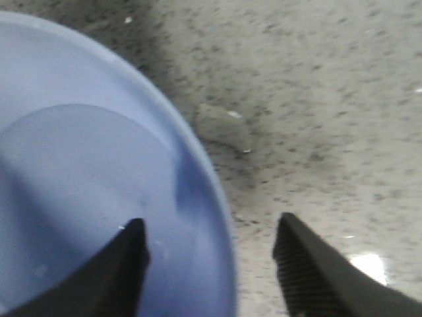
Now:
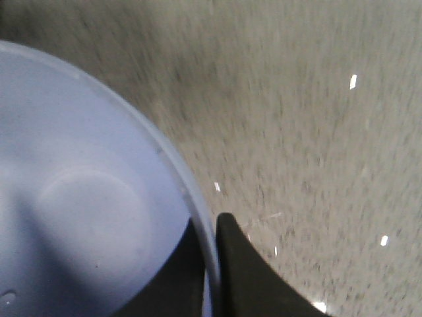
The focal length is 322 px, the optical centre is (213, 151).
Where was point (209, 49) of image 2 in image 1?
out of view
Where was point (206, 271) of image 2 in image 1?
on the gripper
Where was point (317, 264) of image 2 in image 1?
[315, 148]
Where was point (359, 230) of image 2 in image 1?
[376, 77]
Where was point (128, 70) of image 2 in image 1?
out of view
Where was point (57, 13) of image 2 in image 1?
out of view
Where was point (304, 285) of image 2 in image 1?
[299, 185]
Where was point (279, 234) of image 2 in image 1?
[245, 113]
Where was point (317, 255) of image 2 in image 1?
[312, 133]
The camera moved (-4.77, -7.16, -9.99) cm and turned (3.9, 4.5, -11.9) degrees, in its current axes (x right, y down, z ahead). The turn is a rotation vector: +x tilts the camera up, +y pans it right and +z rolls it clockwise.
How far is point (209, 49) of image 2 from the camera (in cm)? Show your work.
Same point in image 1: out of view, so can't triangulate
Depth by eye ≈ 27.5 cm
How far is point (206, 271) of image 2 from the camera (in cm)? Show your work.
Same point in image 1: it moves with the camera, so can't triangulate
Depth by eye ≈ 9.3 cm
